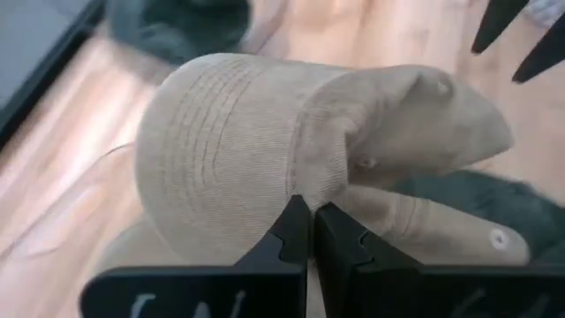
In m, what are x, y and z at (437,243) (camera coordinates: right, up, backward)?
(0.069, -0.036, -0.128)

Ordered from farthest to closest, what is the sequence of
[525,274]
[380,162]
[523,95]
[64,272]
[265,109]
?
[523,95] → [64,272] → [380,162] → [265,109] → [525,274]

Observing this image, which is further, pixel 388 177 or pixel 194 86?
pixel 388 177

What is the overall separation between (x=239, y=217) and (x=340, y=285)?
0.204ft

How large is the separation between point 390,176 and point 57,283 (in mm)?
337

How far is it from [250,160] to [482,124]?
131 mm

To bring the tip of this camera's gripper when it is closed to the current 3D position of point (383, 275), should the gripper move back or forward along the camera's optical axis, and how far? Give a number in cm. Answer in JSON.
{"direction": "back", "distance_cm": 6.3}

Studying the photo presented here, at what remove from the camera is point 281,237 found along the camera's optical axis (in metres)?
0.07

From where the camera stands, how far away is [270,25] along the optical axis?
413 millimetres

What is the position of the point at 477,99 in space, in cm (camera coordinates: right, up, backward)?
(10.6, 3.5, -15.6)

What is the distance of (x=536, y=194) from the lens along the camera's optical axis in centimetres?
28.1

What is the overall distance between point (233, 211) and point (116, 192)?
0.855 feet

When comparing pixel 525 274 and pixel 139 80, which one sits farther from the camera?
pixel 139 80

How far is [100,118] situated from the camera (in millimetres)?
363

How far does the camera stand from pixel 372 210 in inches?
4.75

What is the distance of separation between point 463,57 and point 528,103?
0.311ft

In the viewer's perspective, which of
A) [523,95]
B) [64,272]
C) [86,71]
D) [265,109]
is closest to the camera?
[265,109]

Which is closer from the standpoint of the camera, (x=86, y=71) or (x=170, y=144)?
(x=170, y=144)

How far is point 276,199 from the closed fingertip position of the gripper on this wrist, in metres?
0.01

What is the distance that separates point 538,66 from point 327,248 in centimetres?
25.5

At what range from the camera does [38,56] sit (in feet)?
1.34

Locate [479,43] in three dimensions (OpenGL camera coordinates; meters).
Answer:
(0.154, 0.093, -0.223)

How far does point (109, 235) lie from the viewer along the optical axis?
0.30m

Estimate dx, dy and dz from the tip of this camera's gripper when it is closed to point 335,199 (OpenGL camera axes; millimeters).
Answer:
(9, 5, 1)

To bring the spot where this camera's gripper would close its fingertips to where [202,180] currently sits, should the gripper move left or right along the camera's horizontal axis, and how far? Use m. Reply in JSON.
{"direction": "left", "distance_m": 0.046}

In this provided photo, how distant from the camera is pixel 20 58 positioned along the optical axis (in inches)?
16.03

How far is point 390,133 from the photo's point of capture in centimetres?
14.4
